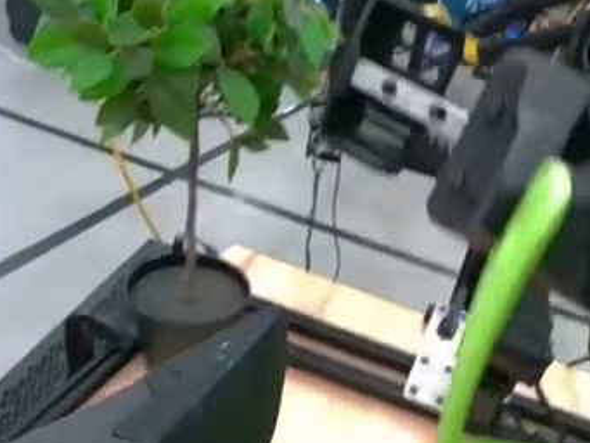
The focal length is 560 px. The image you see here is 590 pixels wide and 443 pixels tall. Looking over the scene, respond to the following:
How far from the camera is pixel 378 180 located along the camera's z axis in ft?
10.814

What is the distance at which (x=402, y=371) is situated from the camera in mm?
633

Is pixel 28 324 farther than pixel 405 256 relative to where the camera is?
No

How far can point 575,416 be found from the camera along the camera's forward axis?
58.0 centimetres

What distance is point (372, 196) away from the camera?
3.085m

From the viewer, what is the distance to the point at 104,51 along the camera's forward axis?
377 millimetres

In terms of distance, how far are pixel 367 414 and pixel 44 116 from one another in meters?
3.170

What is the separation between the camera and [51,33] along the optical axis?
387mm

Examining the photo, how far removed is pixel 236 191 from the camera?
291.1 cm

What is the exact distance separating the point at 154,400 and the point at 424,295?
2336 mm

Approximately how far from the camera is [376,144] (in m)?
0.213

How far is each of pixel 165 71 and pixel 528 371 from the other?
0.418 metres

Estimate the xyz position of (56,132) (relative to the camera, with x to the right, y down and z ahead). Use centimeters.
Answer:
(-122.6, -46.2, 318.8)

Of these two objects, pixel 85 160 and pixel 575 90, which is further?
pixel 85 160

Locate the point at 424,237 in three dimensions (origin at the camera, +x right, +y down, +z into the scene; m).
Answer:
(0.658, 0.083, 2.761)

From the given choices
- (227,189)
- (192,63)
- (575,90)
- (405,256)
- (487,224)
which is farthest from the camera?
(227,189)

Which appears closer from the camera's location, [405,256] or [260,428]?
[260,428]

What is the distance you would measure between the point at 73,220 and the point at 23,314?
601 mm

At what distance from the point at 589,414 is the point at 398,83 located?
589 millimetres

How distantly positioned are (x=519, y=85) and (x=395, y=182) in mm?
3207

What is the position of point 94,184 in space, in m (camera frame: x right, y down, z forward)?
(-0.896, -0.165, 2.743)

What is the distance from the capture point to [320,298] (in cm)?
75.0

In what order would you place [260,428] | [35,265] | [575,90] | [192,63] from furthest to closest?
[35,265], [192,63], [575,90], [260,428]
